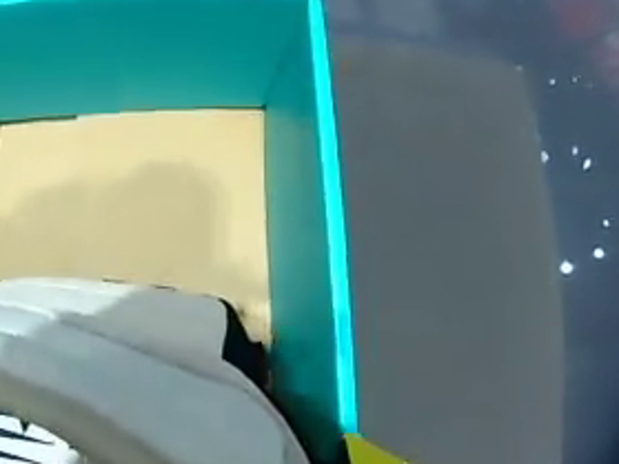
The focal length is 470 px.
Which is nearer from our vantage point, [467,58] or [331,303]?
[331,303]

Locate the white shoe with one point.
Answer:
(29, 402)

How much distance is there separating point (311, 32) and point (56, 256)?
8.85 inches

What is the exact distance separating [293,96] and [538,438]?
373 mm

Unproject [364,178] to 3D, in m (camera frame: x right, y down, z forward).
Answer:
(0.045, -0.044, 0.381)

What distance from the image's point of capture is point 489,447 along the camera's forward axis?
36.3 cm

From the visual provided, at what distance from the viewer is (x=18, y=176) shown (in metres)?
0.299

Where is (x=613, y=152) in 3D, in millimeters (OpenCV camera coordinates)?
(370, -105, 485)

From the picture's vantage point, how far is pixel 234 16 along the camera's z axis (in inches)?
9.50

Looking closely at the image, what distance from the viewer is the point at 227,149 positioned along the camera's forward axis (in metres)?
0.343

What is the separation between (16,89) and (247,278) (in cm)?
21.4

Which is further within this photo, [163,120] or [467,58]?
[467,58]

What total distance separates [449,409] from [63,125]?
0.382m

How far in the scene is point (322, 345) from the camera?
0.217 meters

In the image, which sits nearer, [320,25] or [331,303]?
[331,303]

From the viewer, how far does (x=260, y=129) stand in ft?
1.160

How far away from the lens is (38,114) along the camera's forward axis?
30.3 centimetres

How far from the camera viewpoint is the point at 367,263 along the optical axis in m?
0.367
